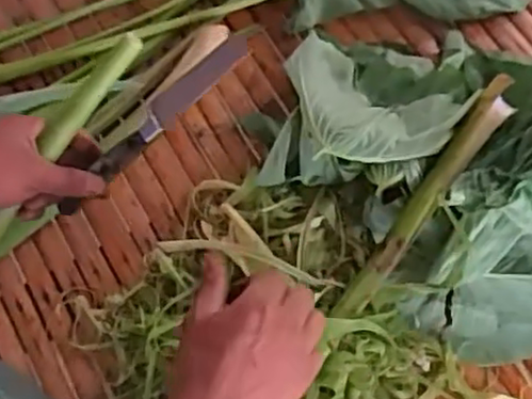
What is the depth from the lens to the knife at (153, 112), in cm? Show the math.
Opposite edges: (59, 209), (251, 28)
True size parallel to the image plane ~ 22.1 cm
Apparent size = sqrt((251 - 59)**2 + (209 - 28)**2) = 264 px
Focal length ~ 720 px
Distance = focal length * true size / apparent size = 720 * 22.1 / 264 = 60.3 cm
